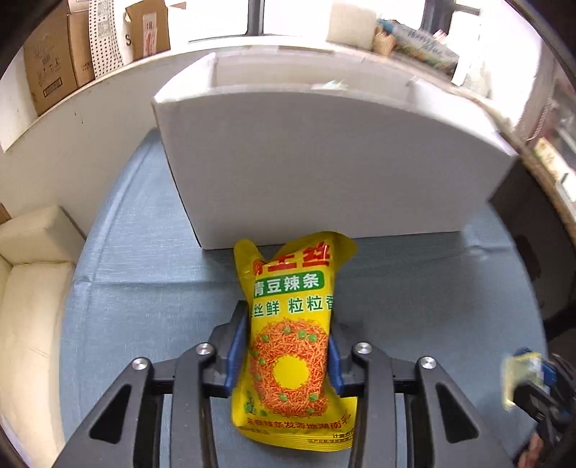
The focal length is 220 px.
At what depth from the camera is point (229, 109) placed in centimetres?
8.2

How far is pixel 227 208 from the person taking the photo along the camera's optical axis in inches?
5.26

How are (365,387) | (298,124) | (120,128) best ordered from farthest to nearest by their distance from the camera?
(120,128) > (298,124) > (365,387)

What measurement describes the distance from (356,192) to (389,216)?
0.05m

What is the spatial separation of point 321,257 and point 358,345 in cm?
4.5

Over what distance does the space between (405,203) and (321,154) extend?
0.286 ft

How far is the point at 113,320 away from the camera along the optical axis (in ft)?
0.42

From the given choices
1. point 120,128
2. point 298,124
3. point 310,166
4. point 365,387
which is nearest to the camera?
point 365,387

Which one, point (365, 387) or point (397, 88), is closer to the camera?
point (365, 387)

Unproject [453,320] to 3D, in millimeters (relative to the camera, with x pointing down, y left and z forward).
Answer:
(62, -148, 144)

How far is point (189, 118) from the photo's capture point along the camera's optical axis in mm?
81

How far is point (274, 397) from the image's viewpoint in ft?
0.28

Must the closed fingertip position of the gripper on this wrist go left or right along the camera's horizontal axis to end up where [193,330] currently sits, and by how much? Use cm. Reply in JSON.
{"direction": "left", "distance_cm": 6.1}

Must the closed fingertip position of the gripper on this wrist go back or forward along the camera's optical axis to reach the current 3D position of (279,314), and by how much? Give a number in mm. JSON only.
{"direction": "back", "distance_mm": 30}

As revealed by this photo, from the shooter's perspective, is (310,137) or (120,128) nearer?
(310,137)

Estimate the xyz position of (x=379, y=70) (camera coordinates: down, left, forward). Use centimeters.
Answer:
(-24.8, -13.1, 20.8)

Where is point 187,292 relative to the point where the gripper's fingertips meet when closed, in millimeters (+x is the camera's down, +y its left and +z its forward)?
(-4, 70, 18)

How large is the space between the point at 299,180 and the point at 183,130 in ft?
0.23

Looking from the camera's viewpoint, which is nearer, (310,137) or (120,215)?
(310,137)

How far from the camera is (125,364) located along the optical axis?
4.41 inches

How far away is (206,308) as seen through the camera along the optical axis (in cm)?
14.3

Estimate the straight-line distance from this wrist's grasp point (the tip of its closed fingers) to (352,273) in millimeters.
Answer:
66

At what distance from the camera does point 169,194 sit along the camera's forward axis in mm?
202

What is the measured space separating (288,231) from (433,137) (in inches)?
4.80

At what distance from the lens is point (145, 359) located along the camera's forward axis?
0.07 meters

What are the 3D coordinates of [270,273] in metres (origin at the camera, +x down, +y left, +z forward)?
(0.012, 0.007, 0.112)

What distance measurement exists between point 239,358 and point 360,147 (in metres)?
0.12
